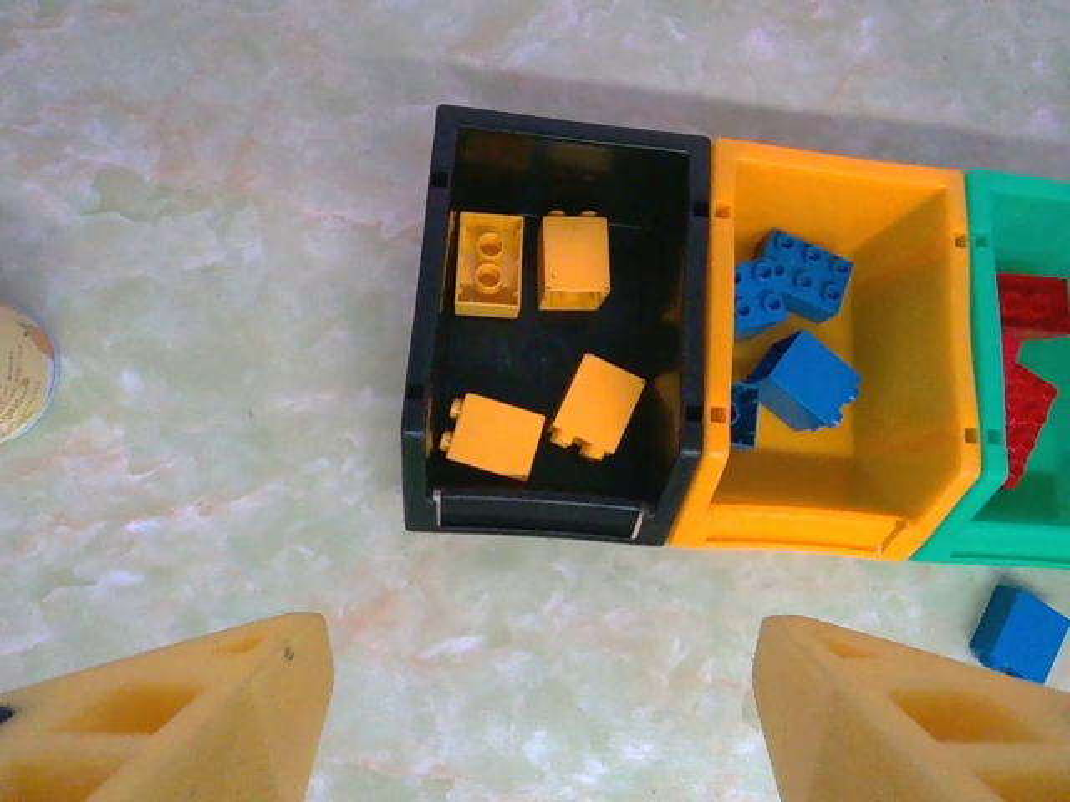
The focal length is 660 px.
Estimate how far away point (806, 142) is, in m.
0.381
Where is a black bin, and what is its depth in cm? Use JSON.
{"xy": [535, 510], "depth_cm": 29.1}
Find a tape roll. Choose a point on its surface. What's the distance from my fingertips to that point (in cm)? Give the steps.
Where the fingertips would meet: at (542, 605), depth ≈ 9.5 cm
Tape roll: at (19, 373), depth ≈ 29.1 cm
Forward = object depth - fingertip depth = 29.1 - 9.5 = 19.6 cm
Right of the fingertips ≈ -23.2 cm
Down from the fingertips ≈ -4.2 cm
Distance = √(forward² + right² + down²) = √(19.6² + (-23.2)² + (-4.2)²) = 30.7 cm
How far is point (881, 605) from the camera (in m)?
0.343
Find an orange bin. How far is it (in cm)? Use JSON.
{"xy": [836, 159], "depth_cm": 29.2}
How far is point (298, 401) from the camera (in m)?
0.328
